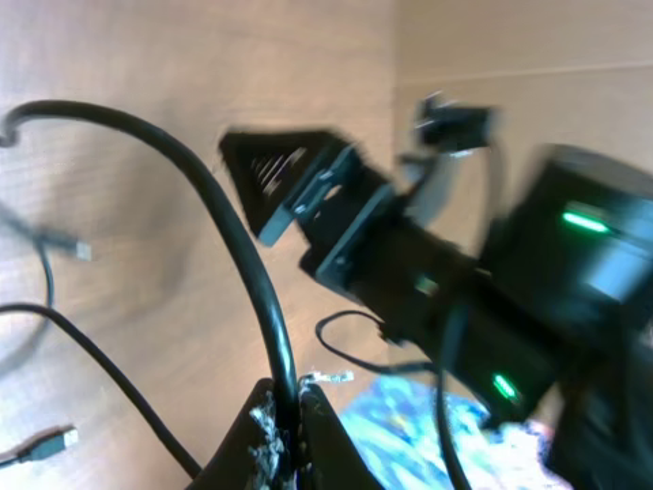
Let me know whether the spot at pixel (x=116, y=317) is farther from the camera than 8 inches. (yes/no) yes
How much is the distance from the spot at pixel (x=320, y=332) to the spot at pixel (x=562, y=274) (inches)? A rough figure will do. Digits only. 22
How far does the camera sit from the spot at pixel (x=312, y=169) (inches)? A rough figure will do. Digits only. 9
